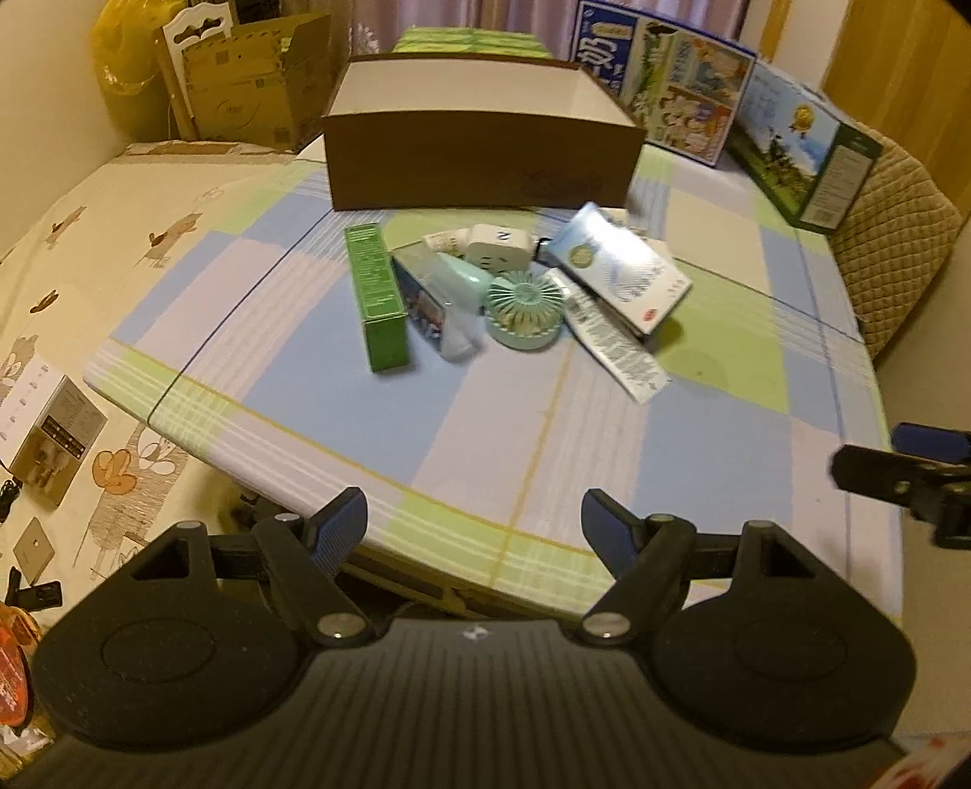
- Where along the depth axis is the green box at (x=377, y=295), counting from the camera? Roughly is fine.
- I'd say 31 cm.
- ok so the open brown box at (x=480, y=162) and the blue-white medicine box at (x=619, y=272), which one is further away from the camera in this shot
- The more distant is the open brown box.
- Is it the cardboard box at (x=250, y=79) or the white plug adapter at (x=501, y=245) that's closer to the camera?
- The nearer one is the white plug adapter.
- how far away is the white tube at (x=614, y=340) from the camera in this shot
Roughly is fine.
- Approximately 38 cm.
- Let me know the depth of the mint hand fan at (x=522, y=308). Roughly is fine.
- Roughly 35 cm.
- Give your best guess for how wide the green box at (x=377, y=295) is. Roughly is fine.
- Around 3 cm across.
